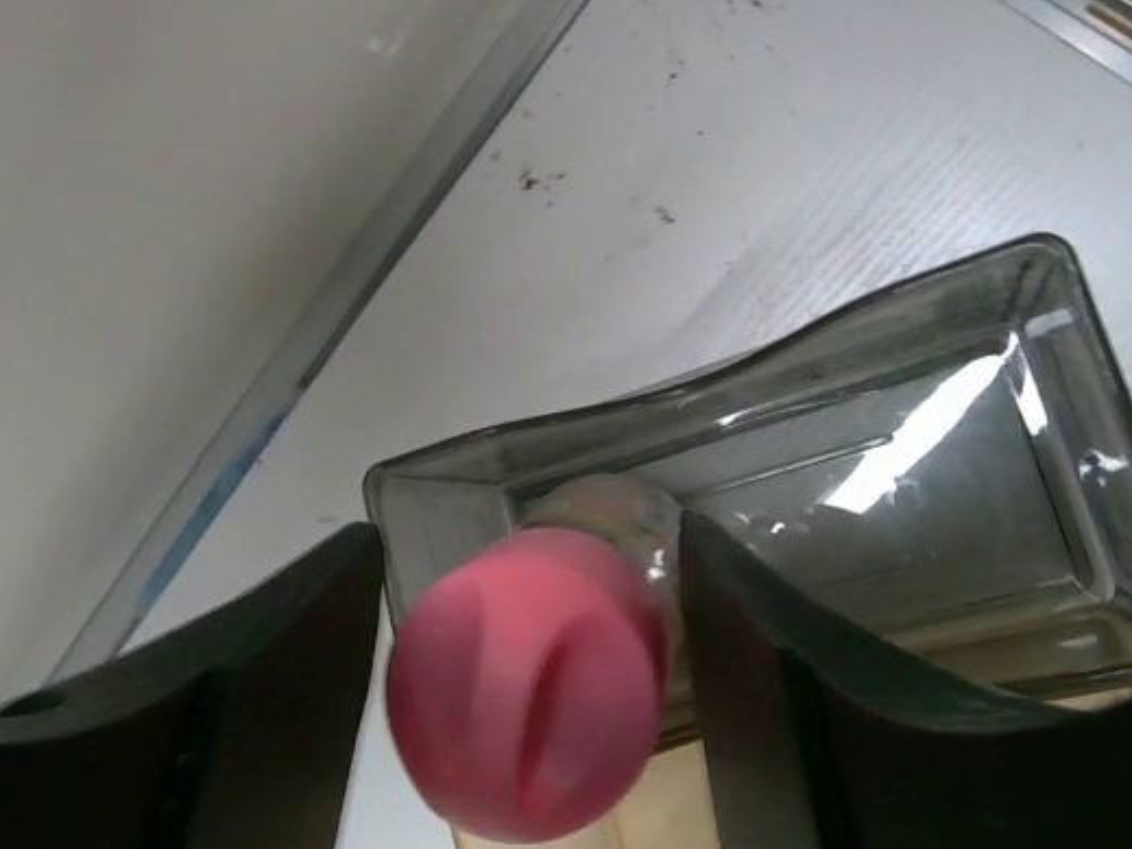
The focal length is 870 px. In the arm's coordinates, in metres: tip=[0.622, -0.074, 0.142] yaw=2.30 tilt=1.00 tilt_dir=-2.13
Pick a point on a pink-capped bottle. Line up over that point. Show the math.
Pink-capped bottle: at (531, 692)
Spot straight below the gripper: (694, 515)
Error right in the image ≈ 0.016 m, ignoring height (the point only appears left of the landing spot because of the viewpoint)
Error up in the image ≈ -0.018 m
Image right, in the arm's axes = (cos(yaw), sin(yaw)) = (cos(2.30), sin(2.30)) = (-0.666, 0.746)
Image up, in the arm's axes = (-sin(yaw), cos(yaw)) = (-0.746, -0.666)
Move = error right × image right + error up × image up = 0.016 × (-0.666, 0.746) + (-0.018) × (-0.746, -0.666) = (0.003, 0.024) m
New position = tip + move = (0.622, -0.074) + (0.003, 0.024) = (0.625, -0.050) m
Length of the move = √(0.003² + 0.024²) = 0.024 m
Lined up to begin with (within 0.02 m)? 0.024 ≥ 0.02, so no
